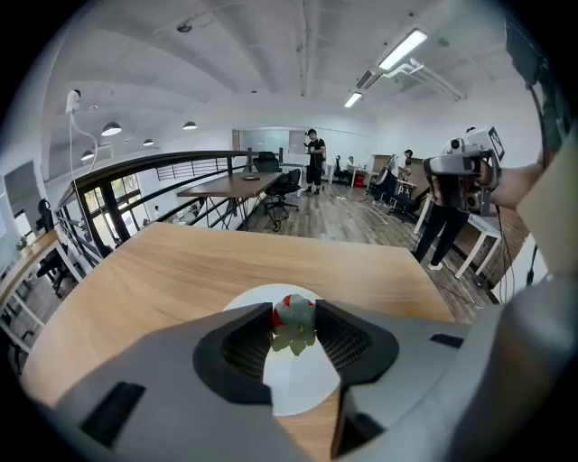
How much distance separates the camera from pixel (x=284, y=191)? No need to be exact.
7 ft
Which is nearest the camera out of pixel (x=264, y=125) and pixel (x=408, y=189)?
Pixel (x=408, y=189)
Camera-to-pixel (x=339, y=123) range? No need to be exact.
13 ft
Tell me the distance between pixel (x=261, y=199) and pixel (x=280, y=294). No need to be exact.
9 ft
